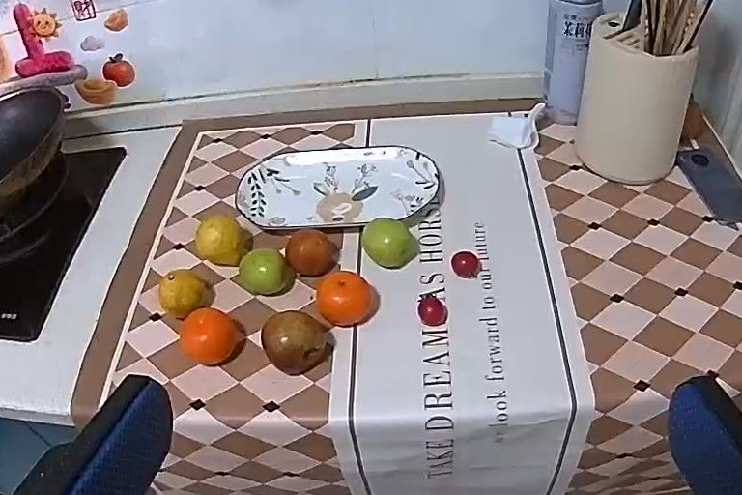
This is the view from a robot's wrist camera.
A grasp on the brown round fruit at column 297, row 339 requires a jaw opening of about 6.7 centimetres.
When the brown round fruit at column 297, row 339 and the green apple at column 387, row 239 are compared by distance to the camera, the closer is the brown round fruit.
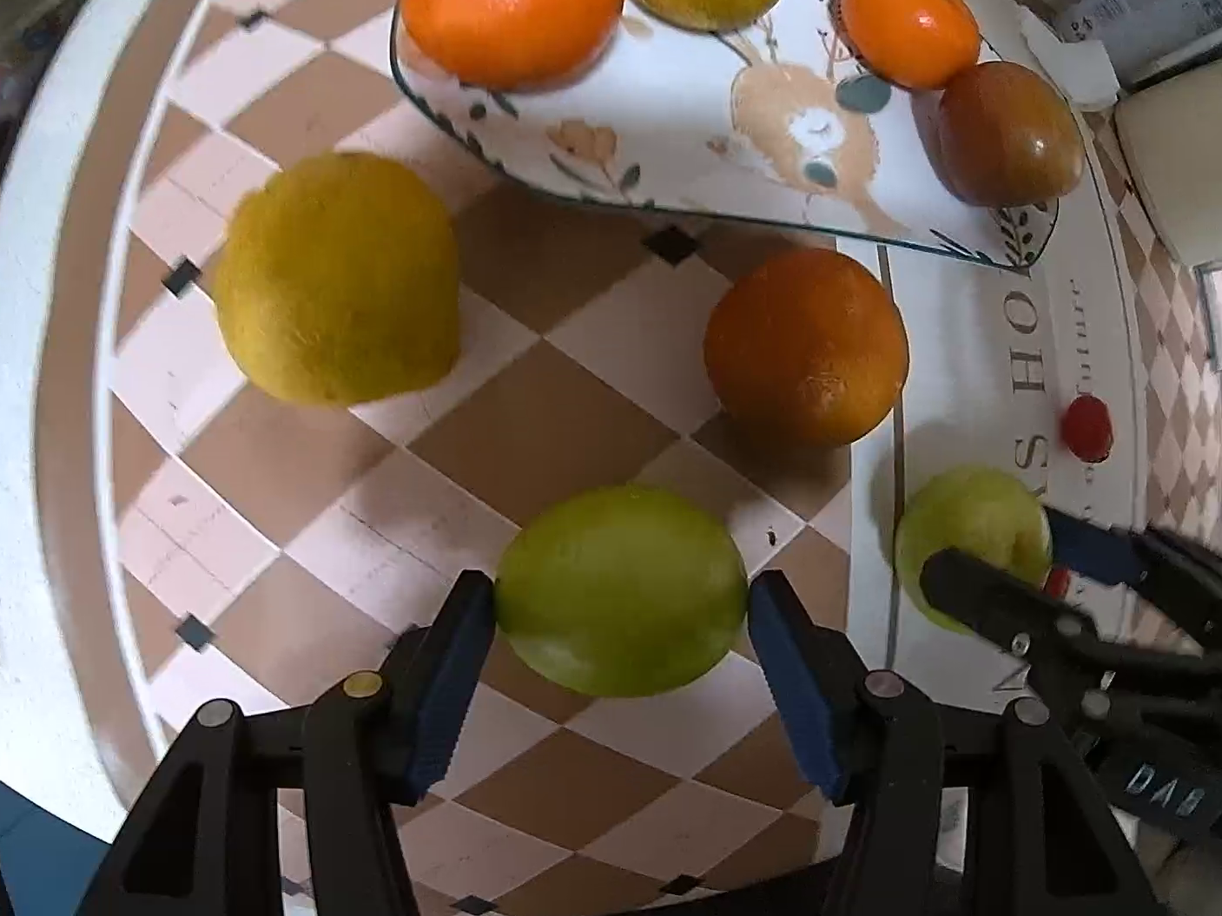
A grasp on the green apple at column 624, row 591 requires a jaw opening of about 5.3 centimetres.
